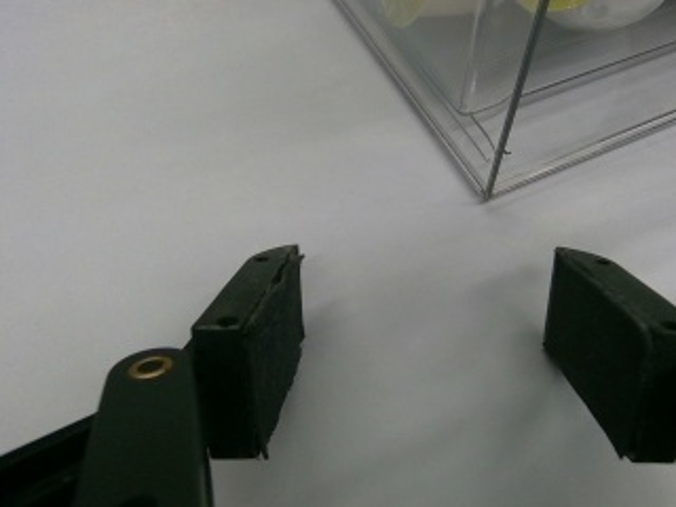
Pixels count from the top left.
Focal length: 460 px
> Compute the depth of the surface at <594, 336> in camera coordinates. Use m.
0.074 m
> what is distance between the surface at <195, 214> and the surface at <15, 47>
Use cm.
11.0 cm
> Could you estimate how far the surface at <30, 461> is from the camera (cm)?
6.0 cm
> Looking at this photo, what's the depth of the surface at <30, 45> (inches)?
7.0 in
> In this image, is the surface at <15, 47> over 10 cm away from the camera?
yep
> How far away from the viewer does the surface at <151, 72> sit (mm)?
165 mm
